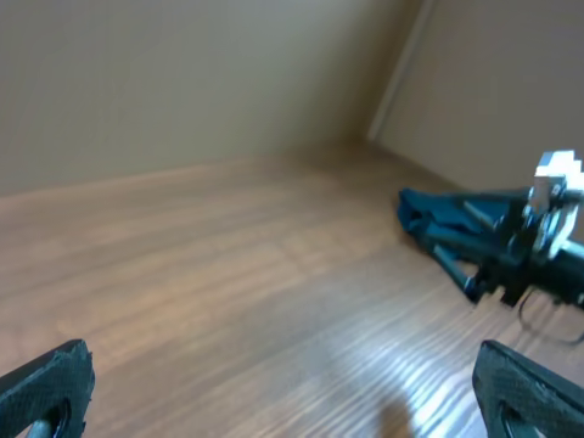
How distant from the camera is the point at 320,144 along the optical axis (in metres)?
1.041

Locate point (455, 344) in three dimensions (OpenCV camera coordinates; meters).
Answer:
(0.223, 0.171, 0.537)

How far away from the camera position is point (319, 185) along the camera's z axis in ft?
2.776

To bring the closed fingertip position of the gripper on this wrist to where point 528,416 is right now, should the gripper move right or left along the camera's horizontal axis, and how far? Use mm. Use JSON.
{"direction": "right", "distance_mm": 48}

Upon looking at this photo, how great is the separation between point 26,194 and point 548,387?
727 mm

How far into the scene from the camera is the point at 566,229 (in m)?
0.341

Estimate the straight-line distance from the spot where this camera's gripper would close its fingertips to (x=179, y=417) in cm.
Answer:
34.2

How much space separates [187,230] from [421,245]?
1.338 feet

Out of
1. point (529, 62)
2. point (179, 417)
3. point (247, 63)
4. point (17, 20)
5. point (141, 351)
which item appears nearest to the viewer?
point (179, 417)

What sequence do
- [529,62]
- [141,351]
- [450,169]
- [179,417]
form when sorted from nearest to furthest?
[179,417], [141,351], [529,62], [450,169]

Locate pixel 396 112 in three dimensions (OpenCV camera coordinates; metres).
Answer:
(0.286, -0.293, 1.090)

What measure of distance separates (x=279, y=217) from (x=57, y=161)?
14.84 inches

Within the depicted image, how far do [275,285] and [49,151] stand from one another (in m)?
0.415

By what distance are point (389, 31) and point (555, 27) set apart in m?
0.350

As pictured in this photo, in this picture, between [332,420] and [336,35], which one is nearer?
[332,420]

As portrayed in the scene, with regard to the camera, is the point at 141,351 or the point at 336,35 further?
the point at 336,35

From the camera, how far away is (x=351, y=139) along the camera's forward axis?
3.683 feet

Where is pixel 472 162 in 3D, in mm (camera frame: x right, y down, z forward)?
(440, -138, 964)

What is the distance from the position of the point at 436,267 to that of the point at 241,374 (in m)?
0.402

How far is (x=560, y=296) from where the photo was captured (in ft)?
1.184

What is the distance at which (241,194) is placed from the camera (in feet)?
2.472

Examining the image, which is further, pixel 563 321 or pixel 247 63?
pixel 247 63

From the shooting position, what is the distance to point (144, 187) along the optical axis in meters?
0.702

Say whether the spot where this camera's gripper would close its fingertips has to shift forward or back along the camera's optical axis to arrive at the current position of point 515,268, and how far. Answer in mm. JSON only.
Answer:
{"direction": "forward", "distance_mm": 265}

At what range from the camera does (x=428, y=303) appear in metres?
0.596

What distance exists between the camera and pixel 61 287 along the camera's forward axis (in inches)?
18.90

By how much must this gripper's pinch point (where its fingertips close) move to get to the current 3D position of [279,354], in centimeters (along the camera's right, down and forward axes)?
(-1.3, 12.6, 36.9)
